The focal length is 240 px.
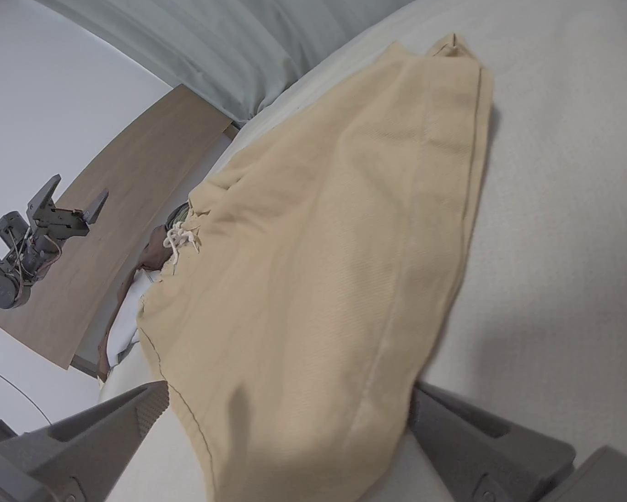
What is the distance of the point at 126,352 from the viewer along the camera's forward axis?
33.9 centimetres

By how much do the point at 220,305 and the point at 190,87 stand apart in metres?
1.475

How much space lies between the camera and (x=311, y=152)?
5.31 inches

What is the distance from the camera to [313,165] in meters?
0.138

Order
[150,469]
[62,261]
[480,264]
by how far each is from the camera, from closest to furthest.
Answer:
[480,264]
[150,469]
[62,261]

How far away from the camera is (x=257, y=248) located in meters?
0.191

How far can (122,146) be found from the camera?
83.2 cm

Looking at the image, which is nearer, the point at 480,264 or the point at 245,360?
the point at 480,264

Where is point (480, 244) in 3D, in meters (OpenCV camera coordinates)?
(0.056, -0.003, 0.073)

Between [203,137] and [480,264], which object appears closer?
[480,264]

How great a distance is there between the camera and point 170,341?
0.702ft

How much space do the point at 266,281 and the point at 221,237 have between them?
0.489ft

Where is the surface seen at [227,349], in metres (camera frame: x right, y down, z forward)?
(-0.054, 0.063, 0.137)

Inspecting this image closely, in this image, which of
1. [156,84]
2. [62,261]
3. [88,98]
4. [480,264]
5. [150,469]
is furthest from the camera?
[156,84]

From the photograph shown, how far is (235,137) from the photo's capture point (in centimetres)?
127.6

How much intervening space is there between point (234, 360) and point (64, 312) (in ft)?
3.230

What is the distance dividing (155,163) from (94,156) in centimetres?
28.7

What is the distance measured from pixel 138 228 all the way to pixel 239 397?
1.027 meters

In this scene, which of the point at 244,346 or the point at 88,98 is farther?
the point at 88,98

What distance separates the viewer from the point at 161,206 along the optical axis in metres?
0.925

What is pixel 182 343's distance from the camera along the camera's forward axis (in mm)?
181

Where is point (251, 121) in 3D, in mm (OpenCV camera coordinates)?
(-324, -731, 1208)

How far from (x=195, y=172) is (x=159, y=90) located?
0.614 metres
